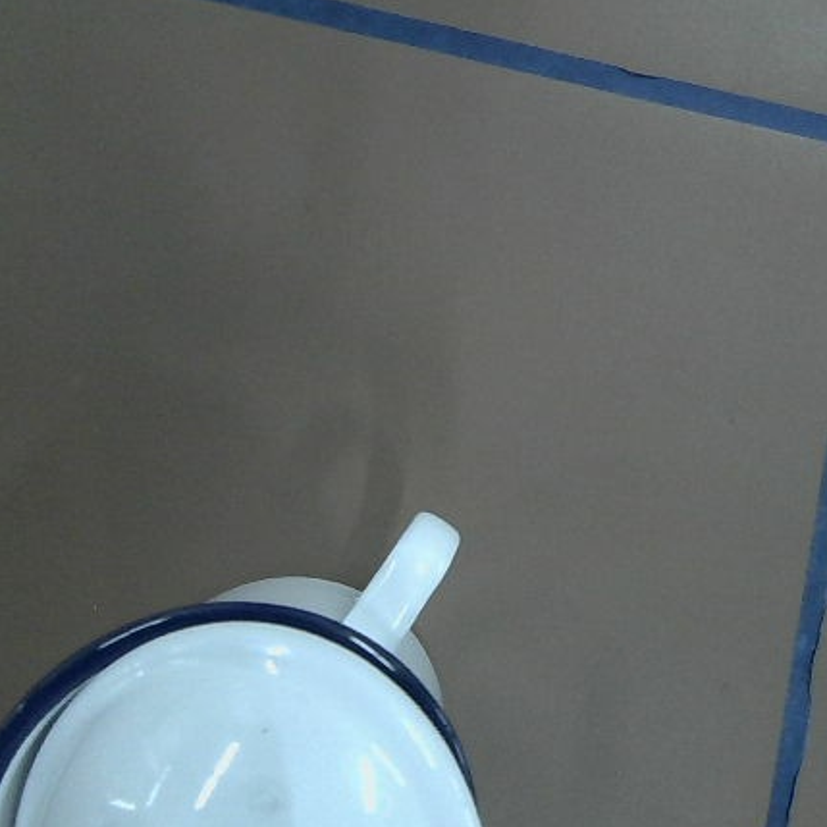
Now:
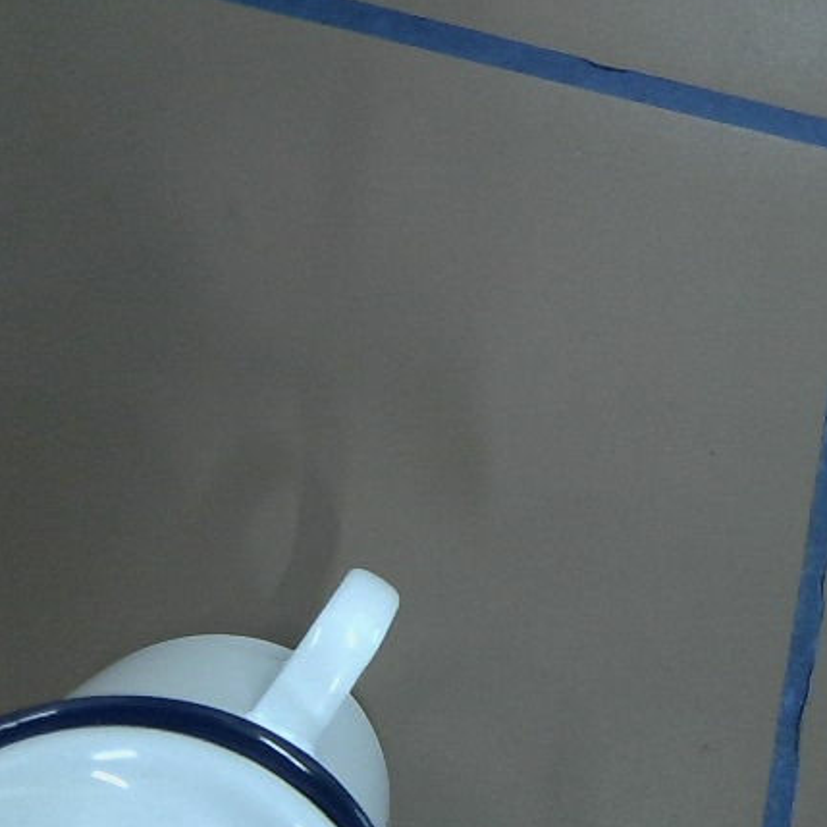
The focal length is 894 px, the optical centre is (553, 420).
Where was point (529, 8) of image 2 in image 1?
[568, 22]
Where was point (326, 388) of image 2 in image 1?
[390, 361]
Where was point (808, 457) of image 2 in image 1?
[820, 425]
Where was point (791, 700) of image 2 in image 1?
[804, 644]
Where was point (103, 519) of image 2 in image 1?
[197, 474]
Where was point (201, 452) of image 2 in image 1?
[281, 416]
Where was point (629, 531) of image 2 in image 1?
[657, 490]
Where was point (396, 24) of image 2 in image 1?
[450, 38]
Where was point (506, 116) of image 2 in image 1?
[548, 119]
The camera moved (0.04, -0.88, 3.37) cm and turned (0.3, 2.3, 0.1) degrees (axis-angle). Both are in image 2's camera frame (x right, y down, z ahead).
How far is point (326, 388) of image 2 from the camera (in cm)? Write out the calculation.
Same point in image 1: (390, 361)
Lens distortion: small
Corrected for the turn = (390, 361) rotated by (-0.3, -2.3, -0.1) degrees = (353, 366)
Shift in x = 353 - 326 = 27 px
Pixels from centre = 353 - 553 = -200 px
Depth = (focal length · move right - pixels from centre · move ahead) / shift = (894 · 0.04 - (-200) · 3.37) / 27 = (35.76 - (-674)) / 27 = 709.76 / 27 = 26.3 cm
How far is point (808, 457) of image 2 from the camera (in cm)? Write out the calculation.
Same point in image 1: (820, 425)
Lens distortion: small
Corrected for the turn = (820, 425) rotated by (-0.3, -2.3, -0.1) degrees = (781, 429)
Shift in y = 429 - 457 = -28 px
Pixels from centre = 429 - 420 = 9 px
Depth = (focal length · move down - pixels from centre · move ahead) / shift = (894 · (-0.88) - 9 · 3.37) / (-28) = (-786.72 - 30.33) / (-28) = -817.05 / (-28) = 29.2 cm
